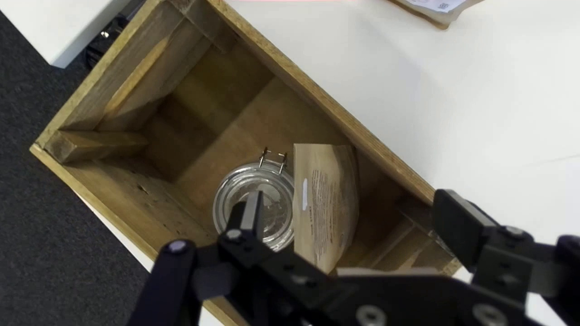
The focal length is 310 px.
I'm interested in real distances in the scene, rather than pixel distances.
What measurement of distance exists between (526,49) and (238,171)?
373 millimetres

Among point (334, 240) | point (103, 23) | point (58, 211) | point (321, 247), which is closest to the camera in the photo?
point (321, 247)

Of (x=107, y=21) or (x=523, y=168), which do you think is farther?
(x=107, y=21)

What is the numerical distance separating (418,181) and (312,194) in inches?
3.52

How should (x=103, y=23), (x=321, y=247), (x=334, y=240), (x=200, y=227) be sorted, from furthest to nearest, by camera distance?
(x=103, y=23) > (x=200, y=227) > (x=334, y=240) > (x=321, y=247)

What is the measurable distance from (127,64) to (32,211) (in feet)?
4.452

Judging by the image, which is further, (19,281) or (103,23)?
(19,281)

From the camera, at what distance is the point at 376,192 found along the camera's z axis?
39.9 cm

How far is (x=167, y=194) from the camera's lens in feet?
1.278

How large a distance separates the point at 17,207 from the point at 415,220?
1.574m

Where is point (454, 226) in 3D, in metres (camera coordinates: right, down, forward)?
(0.076, 0.029, 0.139)

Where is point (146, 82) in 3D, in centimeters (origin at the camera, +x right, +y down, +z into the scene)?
(-15.3, -8.9, 34.2)

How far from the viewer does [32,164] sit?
4.129ft

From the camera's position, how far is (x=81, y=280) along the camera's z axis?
1286 millimetres

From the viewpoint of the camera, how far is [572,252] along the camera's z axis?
10.3 cm

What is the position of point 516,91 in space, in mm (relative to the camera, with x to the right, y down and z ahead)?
(282, -87, 378)

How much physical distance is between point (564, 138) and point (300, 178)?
36.2cm

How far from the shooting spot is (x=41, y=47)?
1.329 feet

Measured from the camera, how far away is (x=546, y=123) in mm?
378

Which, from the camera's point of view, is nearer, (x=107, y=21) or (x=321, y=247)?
(x=321, y=247)

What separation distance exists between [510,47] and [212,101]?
374 mm

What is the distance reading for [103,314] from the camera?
4.238ft

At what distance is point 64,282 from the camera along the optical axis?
4.240 feet
